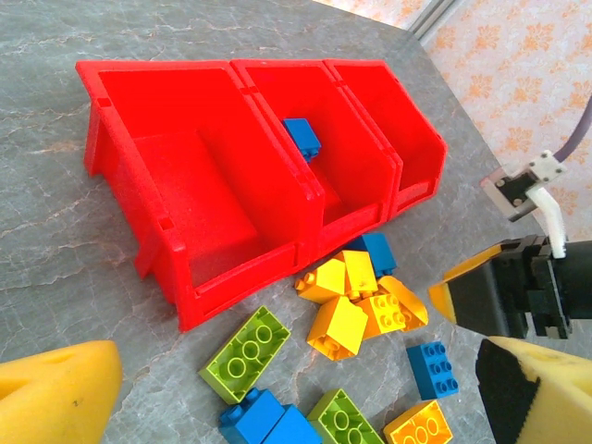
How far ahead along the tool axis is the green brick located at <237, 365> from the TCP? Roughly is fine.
0.11 m
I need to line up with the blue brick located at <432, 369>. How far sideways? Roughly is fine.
right: 0.13 m
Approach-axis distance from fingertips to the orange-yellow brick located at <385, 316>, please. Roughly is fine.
0.17 m
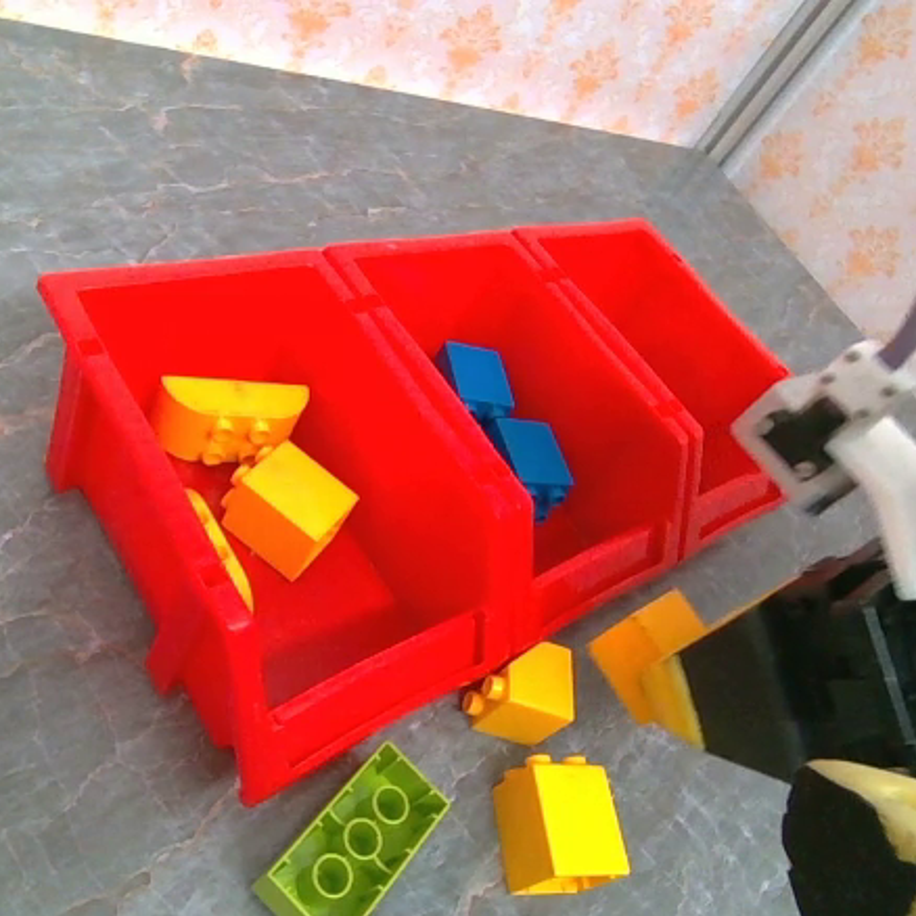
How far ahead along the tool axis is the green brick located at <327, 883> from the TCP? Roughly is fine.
0.11 m
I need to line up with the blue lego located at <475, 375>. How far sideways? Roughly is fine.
right: 0.05 m
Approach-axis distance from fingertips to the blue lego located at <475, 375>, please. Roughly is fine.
0.32 m
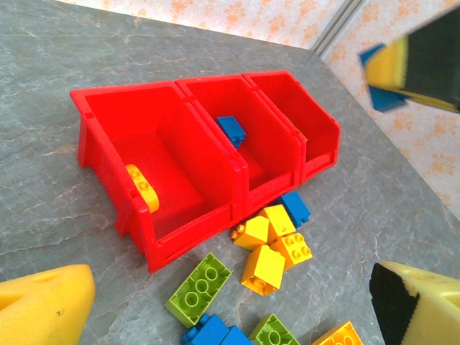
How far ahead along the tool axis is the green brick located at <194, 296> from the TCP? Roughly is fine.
0.12 m
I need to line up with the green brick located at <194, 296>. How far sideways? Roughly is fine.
left: 0.03 m
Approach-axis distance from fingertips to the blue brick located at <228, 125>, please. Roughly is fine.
0.33 m
